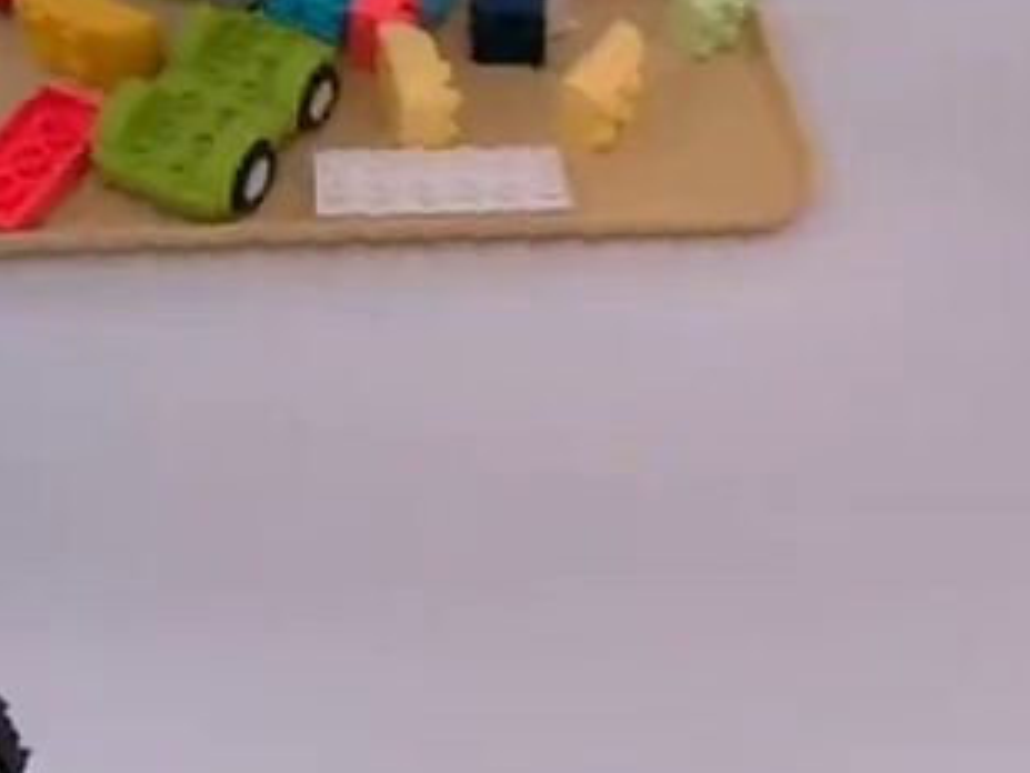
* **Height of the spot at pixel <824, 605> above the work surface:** 0.0 centimetres
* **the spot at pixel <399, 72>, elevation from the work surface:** 3.3 centimetres
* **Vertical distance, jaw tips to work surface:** 29.7 centimetres
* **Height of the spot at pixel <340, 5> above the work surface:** 2.7 centimetres
